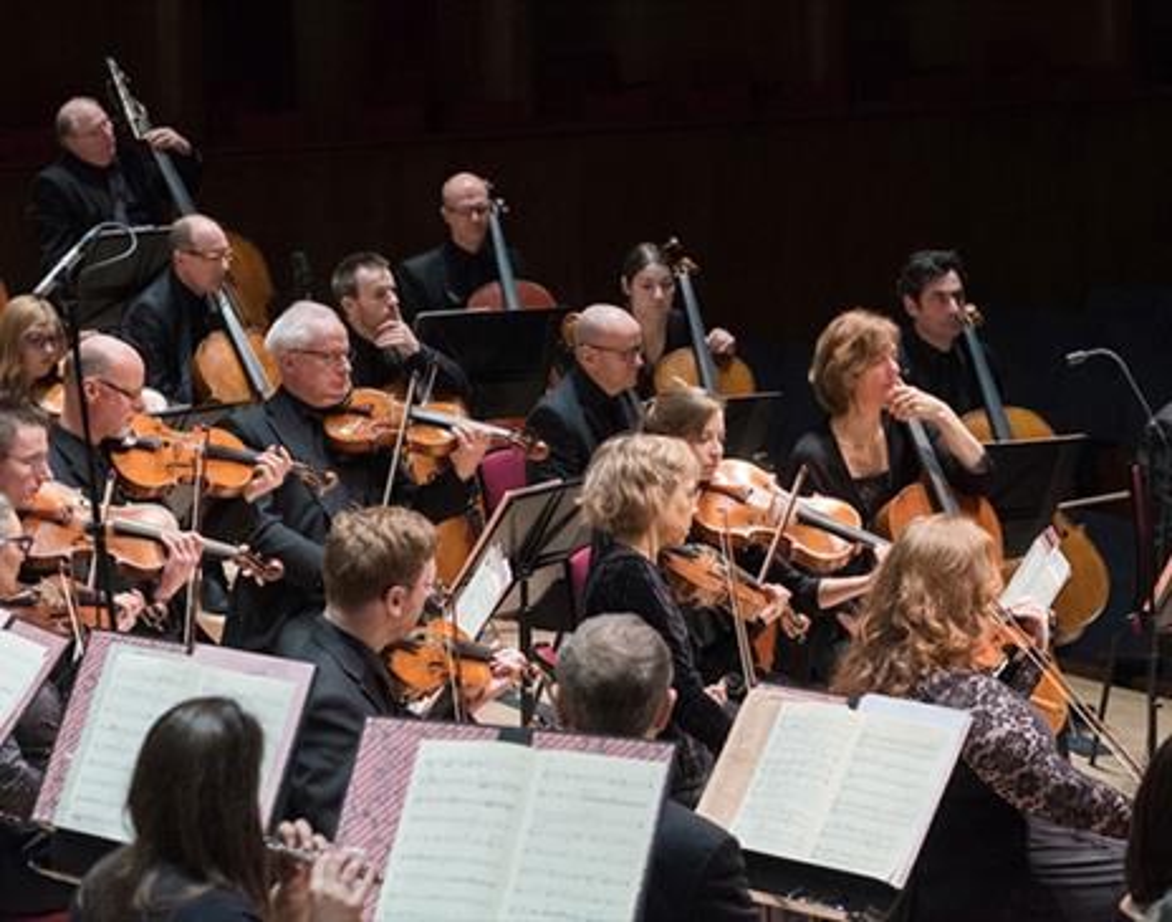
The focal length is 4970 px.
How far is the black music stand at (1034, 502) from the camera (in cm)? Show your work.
Edge pixels: (1016, 439), (1016, 557)
True size ~ 32.3 cm
Size in pixels = 557 - 439 = 118 px
Depth = focal length * true size / size in pixels = 4970 * 32.3 / 118 = 1360.4 cm
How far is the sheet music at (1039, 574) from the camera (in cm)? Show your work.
Edge pixels: (1051, 528), (1004, 607)
True size ~ 20.5 cm
Size in pixels = sqrt((1051 - 1004)**2 + (607 - 528)**2) = 92 px
Depth = focal length * true size / size in pixels = 4970 * 20.5 / 92 = 1107.4 cm
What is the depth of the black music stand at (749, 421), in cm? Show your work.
Edge pixels: (752, 393), (752, 459)
True size ~ 18.6 cm
Size in pixels = 459 - 393 = 66 px
Depth = focal length * true size / size in pixels = 4970 * 18.6 / 66 = 1400.6 cm
